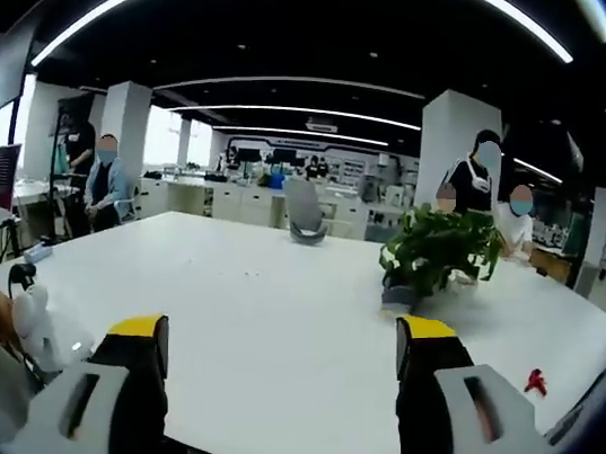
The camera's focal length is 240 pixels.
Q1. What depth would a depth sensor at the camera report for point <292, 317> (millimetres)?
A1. roughly 511 mm

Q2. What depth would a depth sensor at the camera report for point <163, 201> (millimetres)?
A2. roughly 2792 mm

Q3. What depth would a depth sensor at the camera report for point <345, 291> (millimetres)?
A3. roughly 666 mm

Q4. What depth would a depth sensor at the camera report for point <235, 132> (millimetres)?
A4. roughly 4599 mm

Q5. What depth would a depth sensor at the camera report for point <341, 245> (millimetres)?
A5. roughly 1115 mm

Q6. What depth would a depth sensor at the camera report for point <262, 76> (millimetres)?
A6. roughly 2986 mm

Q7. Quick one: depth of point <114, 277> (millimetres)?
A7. roughly 476 mm

